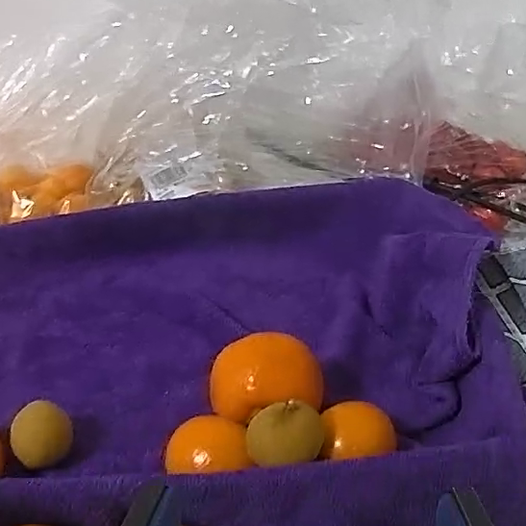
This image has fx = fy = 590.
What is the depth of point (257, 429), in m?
0.190
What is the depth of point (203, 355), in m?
0.274
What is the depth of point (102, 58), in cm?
36.9
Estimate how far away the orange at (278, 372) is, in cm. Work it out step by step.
True span ≈ 4.1 cm
Edge pixels: (209, 386), (318, 365)
Span in pixels = √((318 - 209)² + (386 - 365)²) = 111 px
Distance = focal length × true span / span in pixels = 590 × 4.1 / 111 = 21.8 cm
